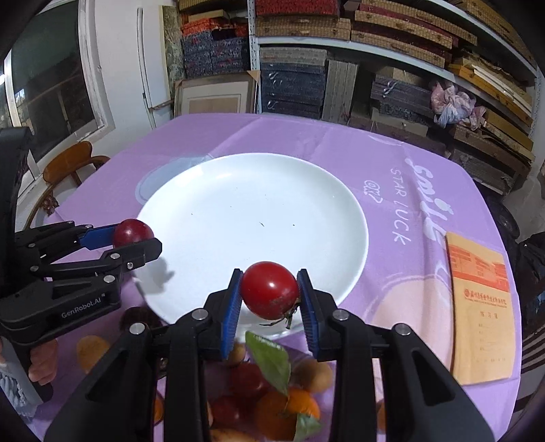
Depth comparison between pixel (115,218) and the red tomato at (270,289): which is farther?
Pixel (115,218)
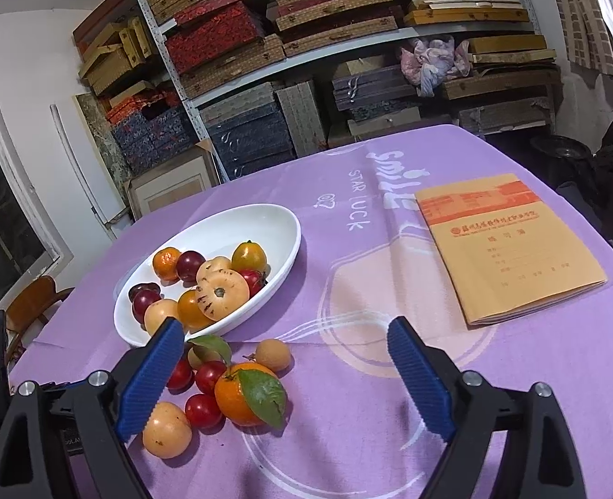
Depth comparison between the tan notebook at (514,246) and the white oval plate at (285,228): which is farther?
The white oval plate
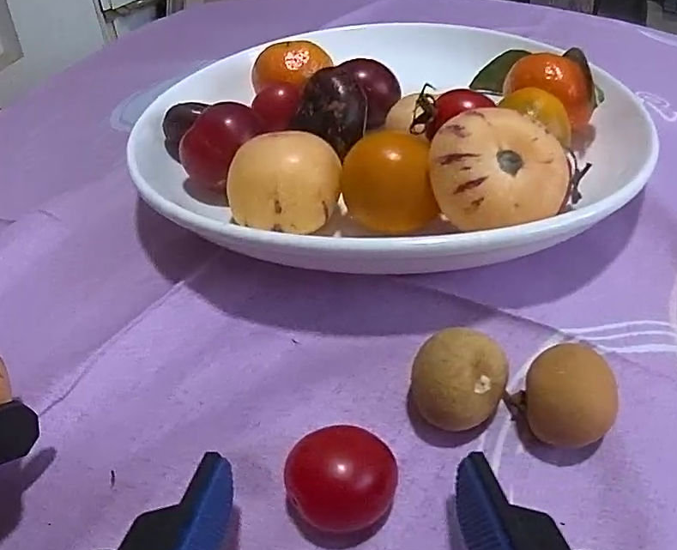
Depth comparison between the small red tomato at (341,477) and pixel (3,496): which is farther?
Pixel (3,496)
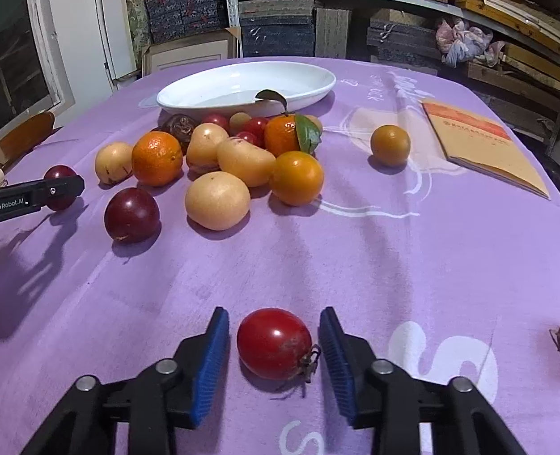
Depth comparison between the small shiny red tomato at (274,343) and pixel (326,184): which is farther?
Pixel (326,184)
